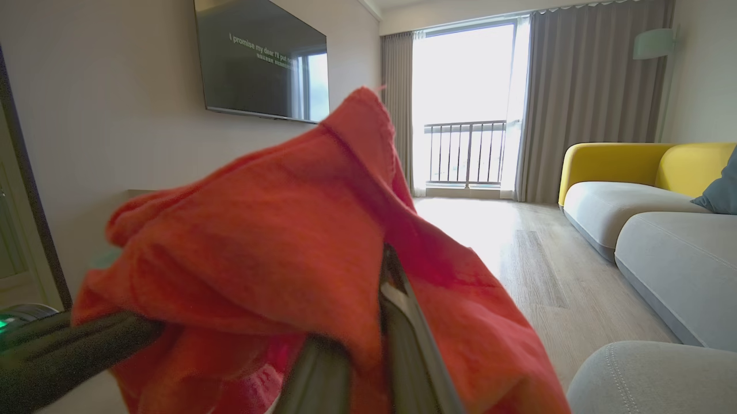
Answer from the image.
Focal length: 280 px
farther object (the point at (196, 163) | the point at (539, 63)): the point at (539, 63)
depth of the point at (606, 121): 2.87 m
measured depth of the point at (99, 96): 1.16 m
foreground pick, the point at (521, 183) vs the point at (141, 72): the point at (141, 72)
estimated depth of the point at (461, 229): 2.23 m
